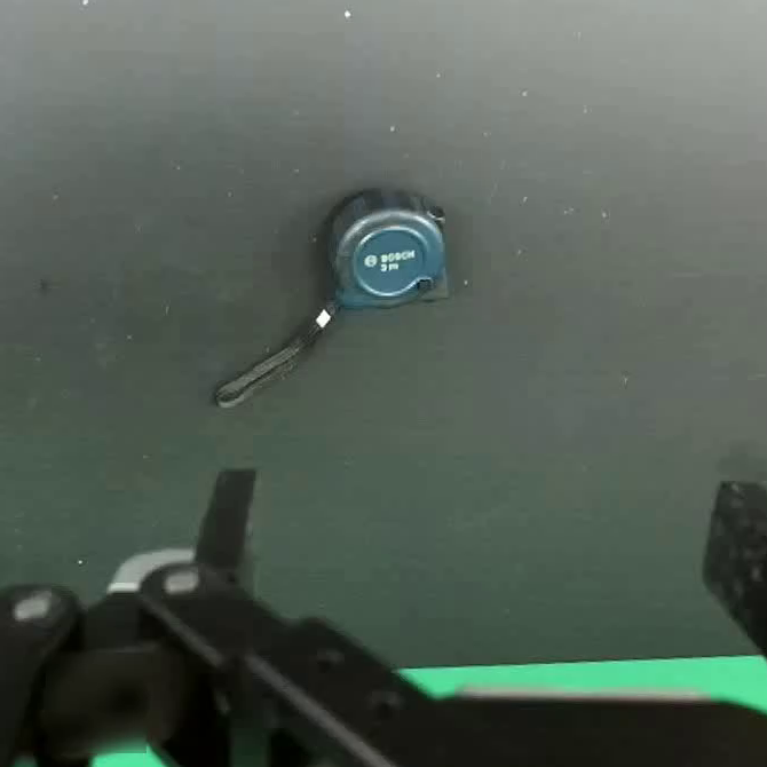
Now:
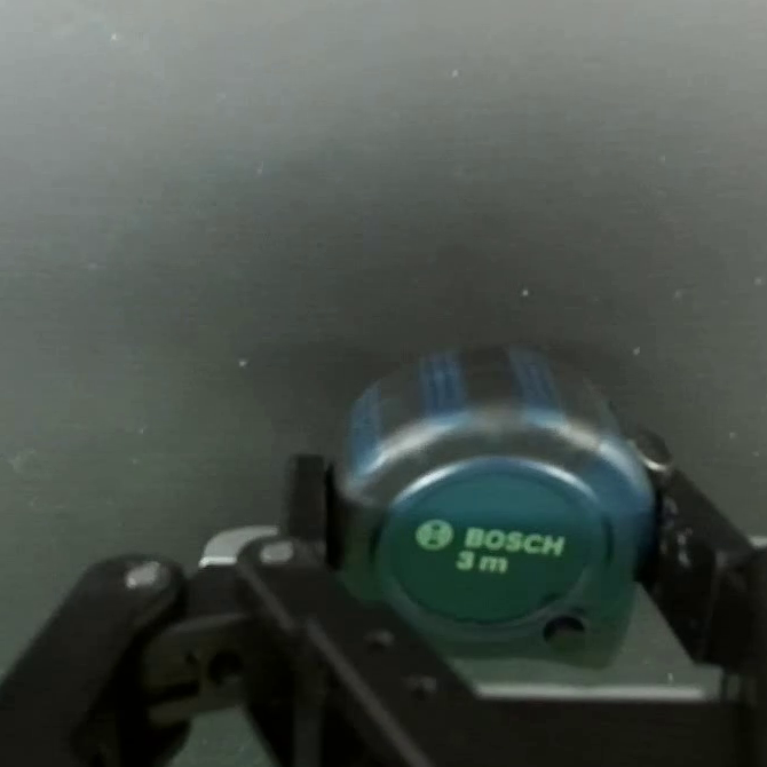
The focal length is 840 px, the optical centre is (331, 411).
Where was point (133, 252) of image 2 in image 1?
[0, 143]
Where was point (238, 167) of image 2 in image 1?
[46, 108]
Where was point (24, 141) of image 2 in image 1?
out of view
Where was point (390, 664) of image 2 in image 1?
on the gripper
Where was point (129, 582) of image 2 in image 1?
on the gripper
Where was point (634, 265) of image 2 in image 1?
[222, 155]
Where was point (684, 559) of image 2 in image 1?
on the gripper
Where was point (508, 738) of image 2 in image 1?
on the gripper
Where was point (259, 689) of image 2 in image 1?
on the gripper
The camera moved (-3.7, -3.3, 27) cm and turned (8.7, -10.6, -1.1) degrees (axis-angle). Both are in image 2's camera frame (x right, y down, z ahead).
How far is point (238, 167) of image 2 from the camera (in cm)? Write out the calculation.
Same point in image 1: (46, 108)
Lens distortion: small
Without the rotation = (46, 108) rotated by (-8.7, 10.6, 1.1) degrees = (223, 252)
Disparity in y = 252 - 167 = 85 px
Pixels from centre = 252 - 411 = -159 px
Depth = (focal length · move down - pixels from centre · move ahead) / disparity = (840 · (-3.3) - (-159) · 27) / 85 = (-2772 - (-4293)) / 85 = 1521 / 85 = 17.9 cm
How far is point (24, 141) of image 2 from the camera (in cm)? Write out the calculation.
Same point in image 1: out of view, so can't triangulate
Estimated depth ≈ 17.5 cm
